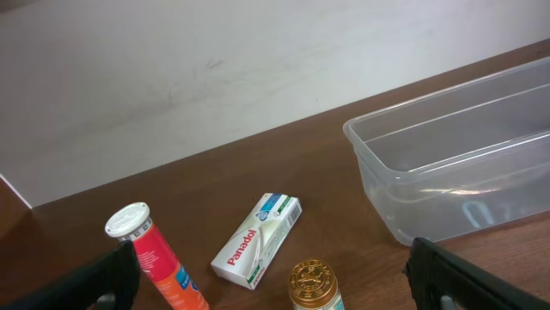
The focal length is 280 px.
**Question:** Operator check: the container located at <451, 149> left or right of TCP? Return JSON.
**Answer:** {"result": "right"}

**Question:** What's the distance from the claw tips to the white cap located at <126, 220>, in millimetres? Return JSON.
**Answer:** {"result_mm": 153}

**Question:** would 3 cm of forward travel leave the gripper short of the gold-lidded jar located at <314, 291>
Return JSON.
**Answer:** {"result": true}

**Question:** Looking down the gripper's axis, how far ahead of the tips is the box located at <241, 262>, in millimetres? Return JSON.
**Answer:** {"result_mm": 139}

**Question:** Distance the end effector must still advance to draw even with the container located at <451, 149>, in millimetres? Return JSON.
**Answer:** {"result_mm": 254}

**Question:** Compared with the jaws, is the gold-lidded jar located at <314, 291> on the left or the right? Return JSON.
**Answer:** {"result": "right"}

